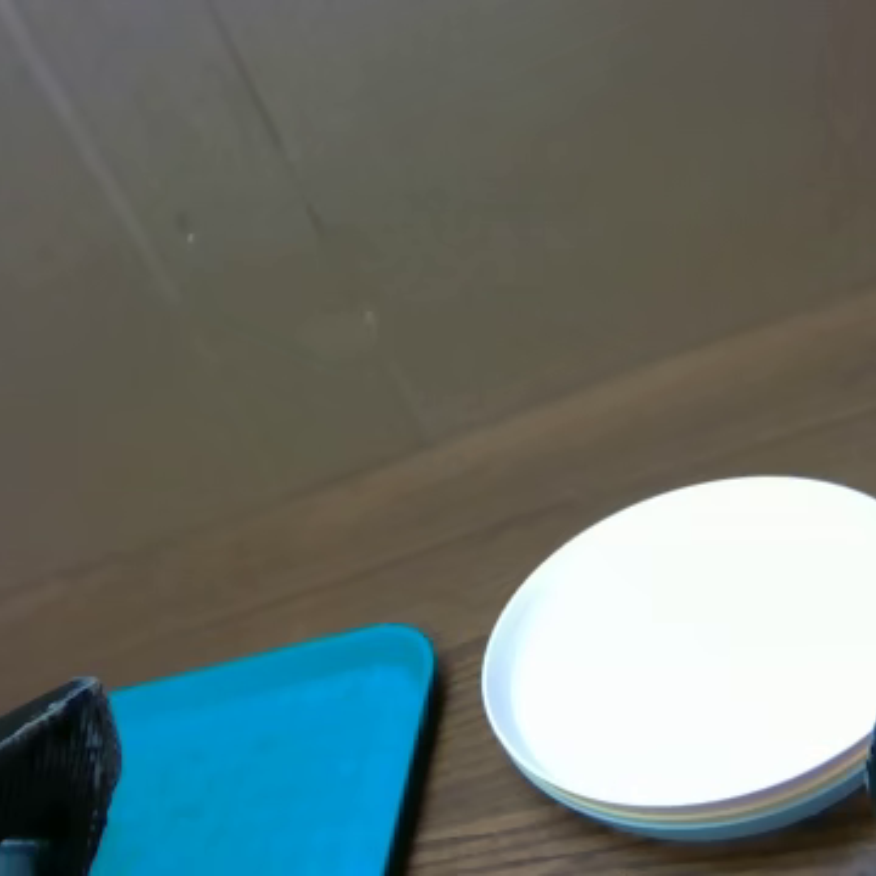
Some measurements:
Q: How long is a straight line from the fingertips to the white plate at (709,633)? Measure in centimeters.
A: 26.9 cm away.
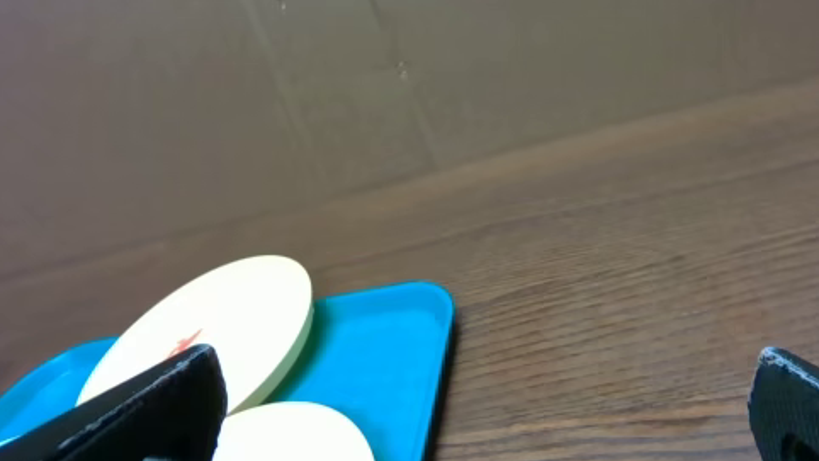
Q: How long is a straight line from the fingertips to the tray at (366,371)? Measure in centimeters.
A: 31.3 cm away.
